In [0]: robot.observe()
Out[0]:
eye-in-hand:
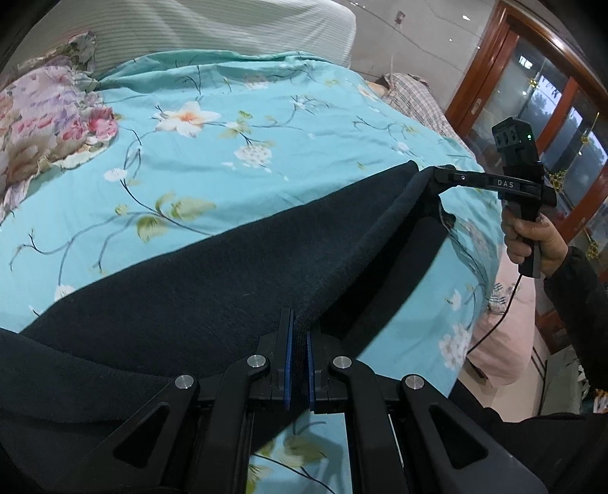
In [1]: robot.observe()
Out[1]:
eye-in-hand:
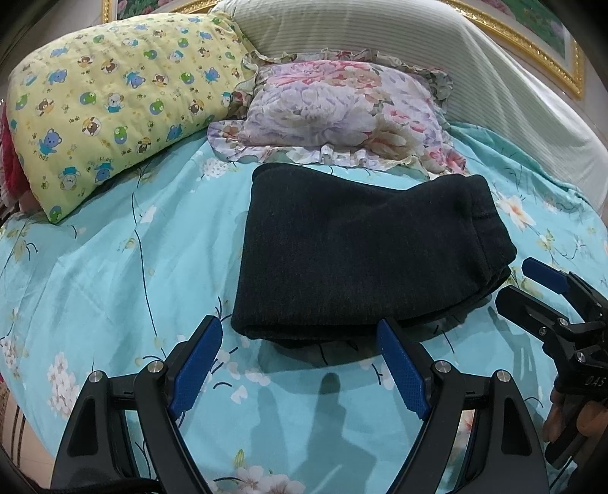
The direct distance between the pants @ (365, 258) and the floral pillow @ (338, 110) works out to 30.0 cm.
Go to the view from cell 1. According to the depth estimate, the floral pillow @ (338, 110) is 32.5 cm from the camera.
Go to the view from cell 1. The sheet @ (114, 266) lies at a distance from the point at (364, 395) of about 25.8 cm.
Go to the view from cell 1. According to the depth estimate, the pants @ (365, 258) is 14.4 cm from the camera.
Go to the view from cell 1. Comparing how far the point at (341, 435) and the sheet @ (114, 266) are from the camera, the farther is the sheet @ (114, 266).
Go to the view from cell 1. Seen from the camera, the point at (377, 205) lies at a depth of 17.7 cm.
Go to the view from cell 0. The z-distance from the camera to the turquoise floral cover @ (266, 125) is 32.6 cm.
